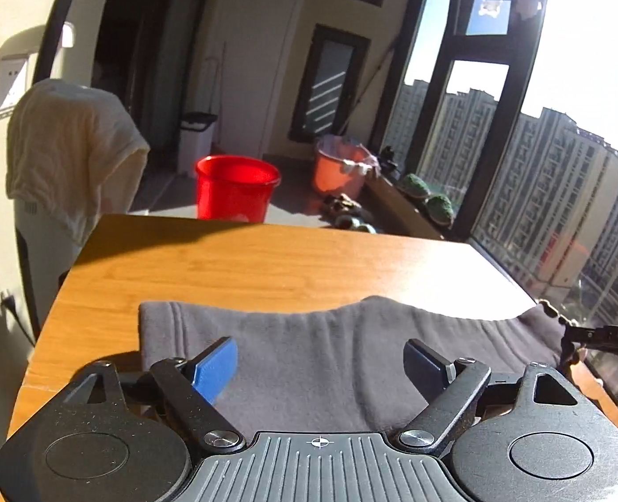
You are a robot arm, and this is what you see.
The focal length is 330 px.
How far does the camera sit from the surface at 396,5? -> 203cm
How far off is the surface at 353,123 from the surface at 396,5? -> 110cm
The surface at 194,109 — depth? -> 218cm
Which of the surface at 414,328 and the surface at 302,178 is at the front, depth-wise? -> The surface at 414,328
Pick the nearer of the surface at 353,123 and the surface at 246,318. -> The surface at 246,318
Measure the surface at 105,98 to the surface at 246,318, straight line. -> 33cm
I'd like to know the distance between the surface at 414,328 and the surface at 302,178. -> 215cm
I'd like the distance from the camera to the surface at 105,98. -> 33cm
